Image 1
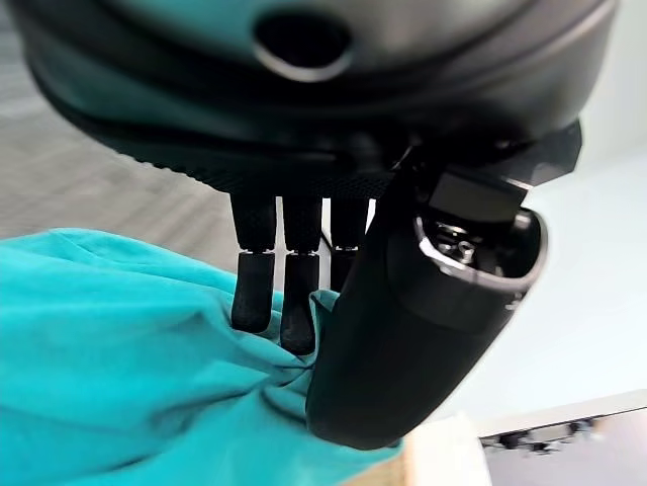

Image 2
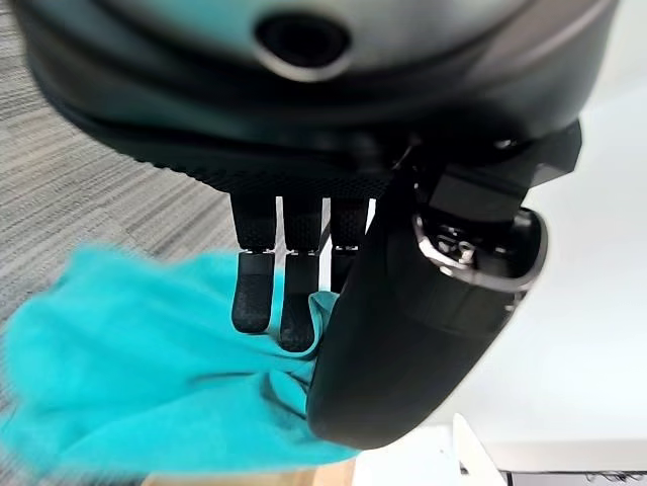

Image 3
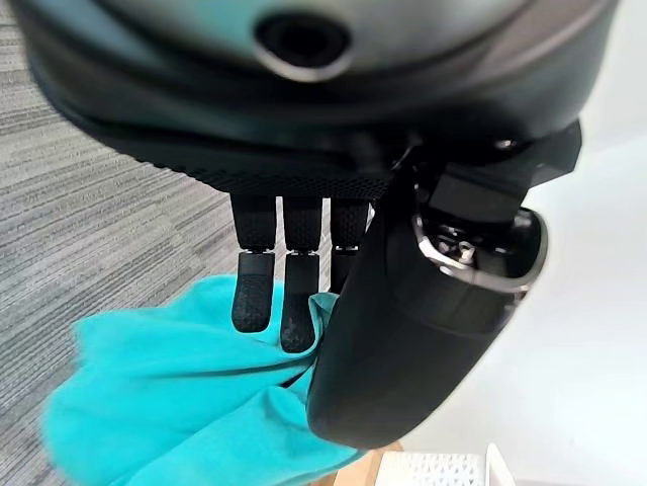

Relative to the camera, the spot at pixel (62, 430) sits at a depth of 13 cm.
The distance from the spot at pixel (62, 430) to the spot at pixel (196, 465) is 6 cm.
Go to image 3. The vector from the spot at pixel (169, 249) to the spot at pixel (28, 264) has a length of 24 cm.
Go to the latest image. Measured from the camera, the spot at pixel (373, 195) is 12 cm away.
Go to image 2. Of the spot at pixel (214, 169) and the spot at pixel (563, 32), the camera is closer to the spot at pixel (563, 32).
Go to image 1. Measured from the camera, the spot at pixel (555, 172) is 7 cm away.
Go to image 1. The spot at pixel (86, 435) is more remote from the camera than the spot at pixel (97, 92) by 7 cm.
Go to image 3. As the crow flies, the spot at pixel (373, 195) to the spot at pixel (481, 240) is 5 cm.
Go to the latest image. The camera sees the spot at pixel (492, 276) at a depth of 6 cm.
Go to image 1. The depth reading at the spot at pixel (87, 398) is 13 cm.
